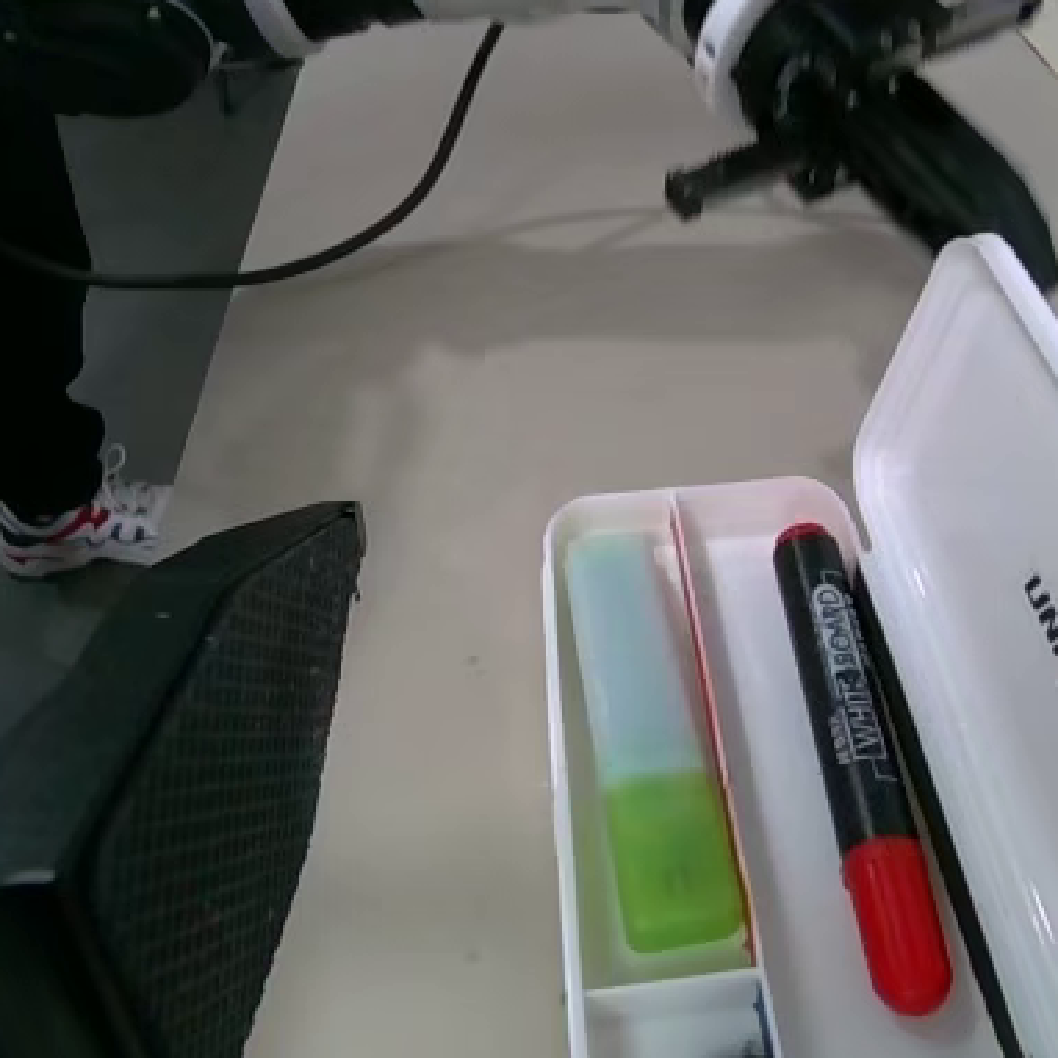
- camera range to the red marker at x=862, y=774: 25 centimeters
